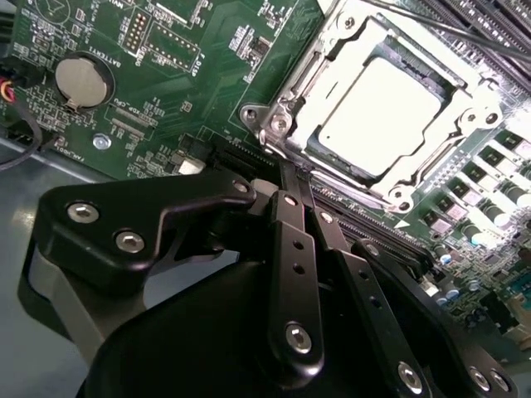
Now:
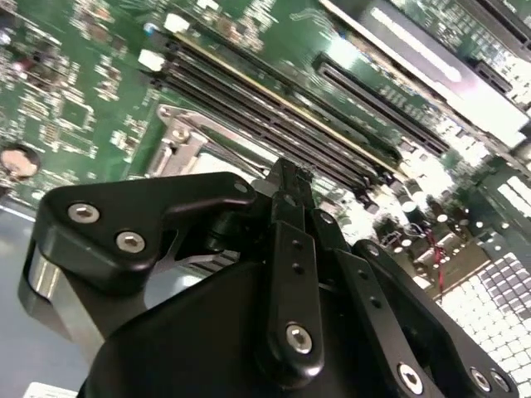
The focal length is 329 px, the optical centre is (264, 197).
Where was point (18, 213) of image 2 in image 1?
[67, 170]
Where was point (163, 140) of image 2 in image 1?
[318, 36]
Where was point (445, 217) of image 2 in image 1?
out of view
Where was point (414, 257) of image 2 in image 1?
out of view
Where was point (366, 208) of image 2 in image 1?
out of view
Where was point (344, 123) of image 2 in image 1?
out of view
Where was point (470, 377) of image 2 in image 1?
on the gripper
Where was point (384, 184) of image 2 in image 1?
out of view
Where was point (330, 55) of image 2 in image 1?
out of view
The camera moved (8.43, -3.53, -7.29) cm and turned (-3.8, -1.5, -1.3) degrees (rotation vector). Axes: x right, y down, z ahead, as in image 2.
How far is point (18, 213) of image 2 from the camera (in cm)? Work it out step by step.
In image 1: (67, 170)
Lens distortion: small
Corrected for the turn = (67, 170) rotated by (3.8, 1.5, 1.3) degrees = (78, 144)
Disparity in y = 144 - 213 = -69 px
Pixels from centre = 144 - 197 = -53 px
Depth = (focal length * move down - pixels from centre * move ahead) / disparity = (329 * (-3.53) - (-53) * (-7.29)) / (-69) = (-1161.37 - 386.37) / (-69) = -1547.74 / (-69) = 22.4 cm
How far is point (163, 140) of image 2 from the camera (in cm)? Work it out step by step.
In image 1: (318, 36)
Lens distortion: small
Corrected for the turn = (318, 36) rotated by (3.8, 1.5, 1.3) degrees = (333, 9)
Disparity in x = 333 - 163 = 170 px
Pixels from centre = 333 - 264 = 69 px
Depth = (focal length * move right - pixels from centre * move ahead) / disparity = (329 * 8.43 - 69 * (-7.29)) / 170 = (2773.47 - (-503.01)) / 170 = 3276.48 / 170 = 19.3 cm
